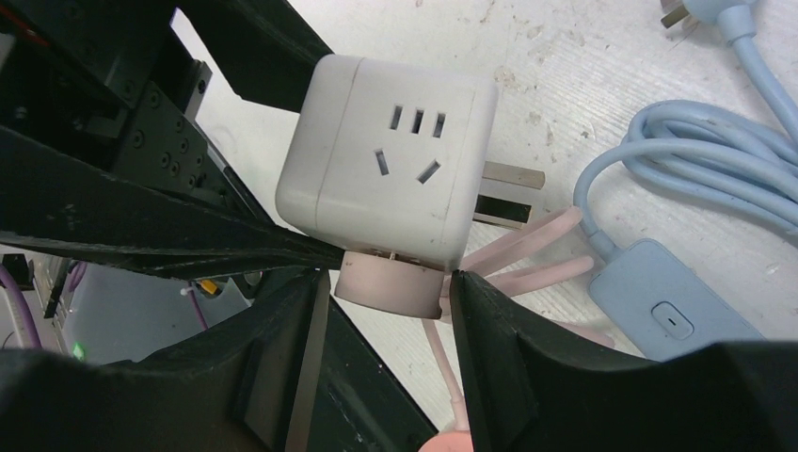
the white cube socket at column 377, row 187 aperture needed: 55mm
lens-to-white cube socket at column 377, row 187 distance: 113mm
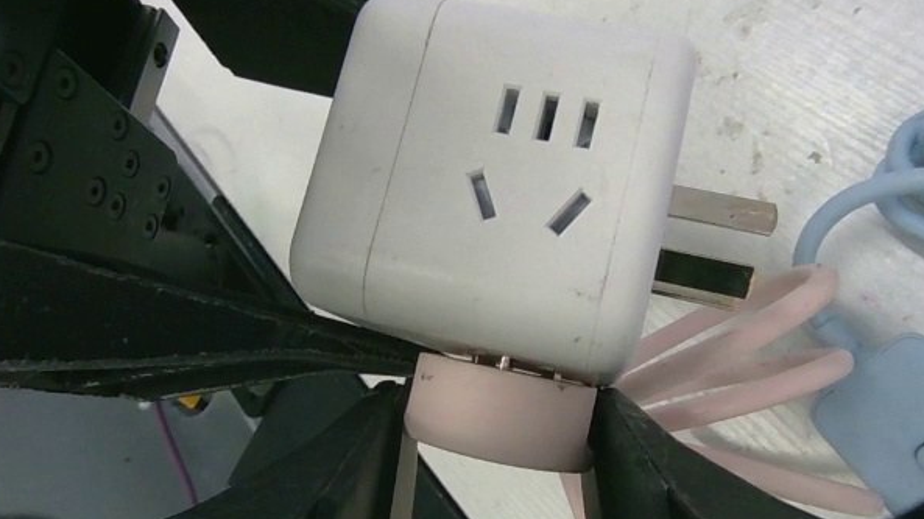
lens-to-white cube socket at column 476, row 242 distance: 109mm
